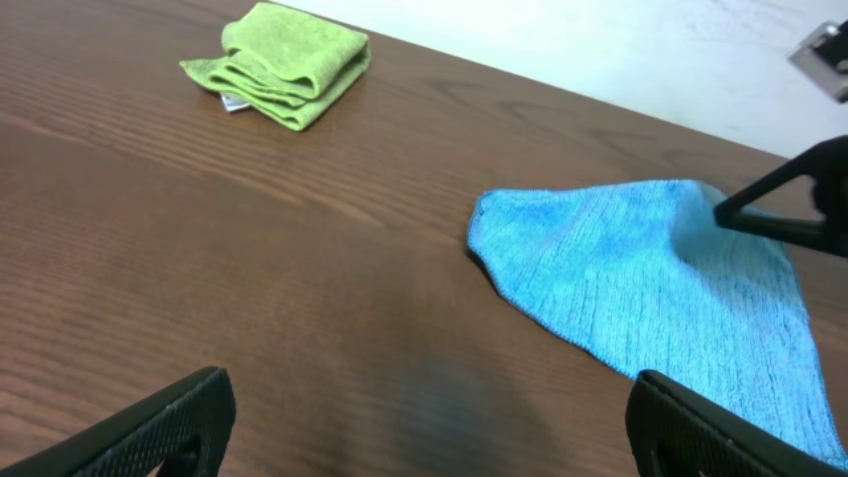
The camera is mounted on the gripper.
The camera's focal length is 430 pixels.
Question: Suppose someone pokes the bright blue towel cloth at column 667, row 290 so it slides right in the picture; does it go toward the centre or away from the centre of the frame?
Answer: away from the centre

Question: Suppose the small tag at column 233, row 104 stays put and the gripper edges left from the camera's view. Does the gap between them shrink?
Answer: yes

